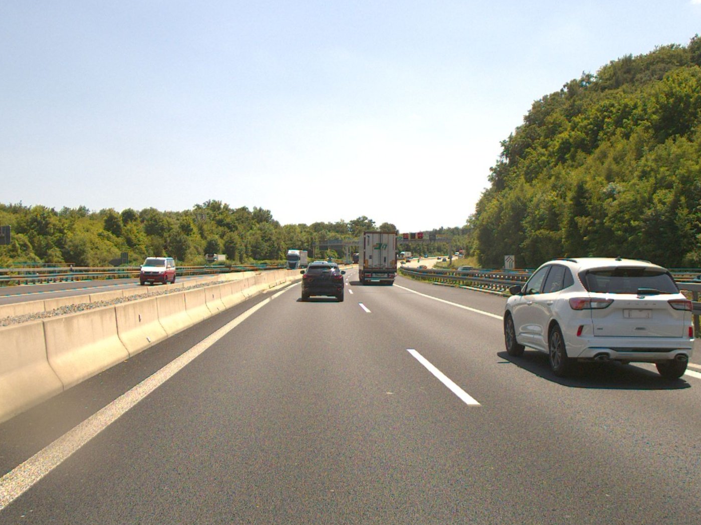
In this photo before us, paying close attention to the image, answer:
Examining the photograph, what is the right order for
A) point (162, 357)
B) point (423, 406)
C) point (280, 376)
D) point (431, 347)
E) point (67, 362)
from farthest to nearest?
point (431, 347) → point (162, 357) → point (280, 376) → point (67, 362) → point (423, 406)

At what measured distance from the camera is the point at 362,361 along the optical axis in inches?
513

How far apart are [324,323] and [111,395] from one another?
12.2 meters

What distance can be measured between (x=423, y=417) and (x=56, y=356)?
460 cm

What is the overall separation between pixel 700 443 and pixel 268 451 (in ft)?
12.5

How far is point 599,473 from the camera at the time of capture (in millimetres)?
6158

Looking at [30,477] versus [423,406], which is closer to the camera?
[30,477]

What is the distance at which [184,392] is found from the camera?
9.79 meters

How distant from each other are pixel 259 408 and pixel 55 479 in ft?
10.3

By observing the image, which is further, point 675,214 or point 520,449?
point 675,214

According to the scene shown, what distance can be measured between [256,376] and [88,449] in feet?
14.9

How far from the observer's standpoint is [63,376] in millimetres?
9649

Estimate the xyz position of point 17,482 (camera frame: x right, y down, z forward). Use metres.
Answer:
(-2.34, 1.47, 5.61)

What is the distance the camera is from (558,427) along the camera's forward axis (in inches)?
310

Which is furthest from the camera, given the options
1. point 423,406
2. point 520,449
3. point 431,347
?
point 431,347

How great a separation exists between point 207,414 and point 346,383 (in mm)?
2640

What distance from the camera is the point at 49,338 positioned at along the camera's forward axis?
961 centimetres

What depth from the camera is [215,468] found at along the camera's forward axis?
20.1ft

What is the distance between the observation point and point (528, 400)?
374 inches

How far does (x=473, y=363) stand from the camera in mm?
13118

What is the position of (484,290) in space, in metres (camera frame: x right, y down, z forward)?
(8.38, 1.64, 50.94)

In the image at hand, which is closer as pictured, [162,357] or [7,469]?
[7,469]

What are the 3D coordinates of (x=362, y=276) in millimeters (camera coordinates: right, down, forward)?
(1033, 1133, 72078)
